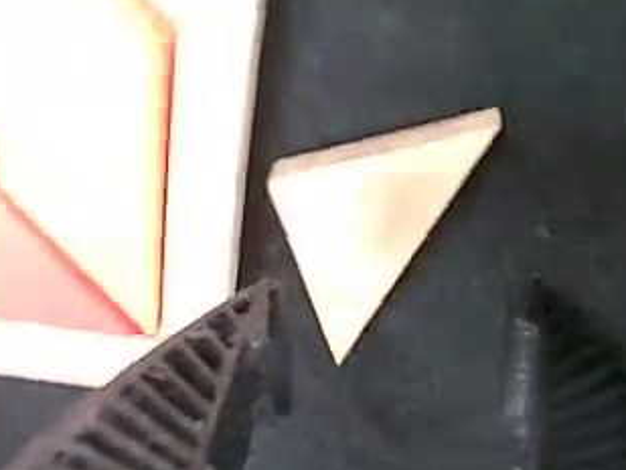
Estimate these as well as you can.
Input: From this vantage point, how far off is the spot at pixel (373, 100)? Use inches.
Output: 5.5 in
Input: Give me the range from the camera to the spot at pixel (215, 231). Use inches.
Output: 5.7 in
Input: How far off is the spot at pixel (185, 321) from whoever took this picture? Use inches.
Output: 6.0 in
Input: Which of the spot at pixel (94, 41) or the spot at pixel (27, 365) is the shorter distance from the camera?
Output: the spot at pixel (94, 41)
Input: What's the range from the camera to the spot at pixel (604, 154)? Use inches.
Output: 5.5 in
Input: Please tell me the depth of the spot at pixel (347, 189) as seen from the camera. Use inches.
Output: 5.4 in
